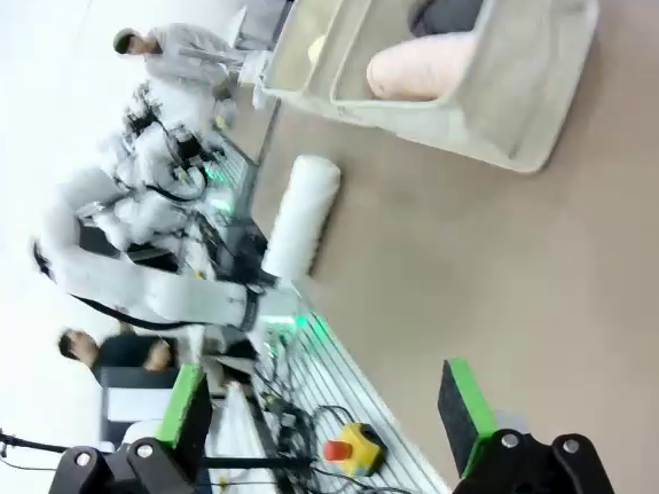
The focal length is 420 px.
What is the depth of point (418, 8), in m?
0.447
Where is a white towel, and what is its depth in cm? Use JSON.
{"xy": [301, 216], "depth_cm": 68.5}
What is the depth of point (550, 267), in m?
0.336
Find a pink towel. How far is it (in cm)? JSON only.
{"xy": [420, 67], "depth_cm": 42.2}
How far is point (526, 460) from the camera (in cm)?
8.7
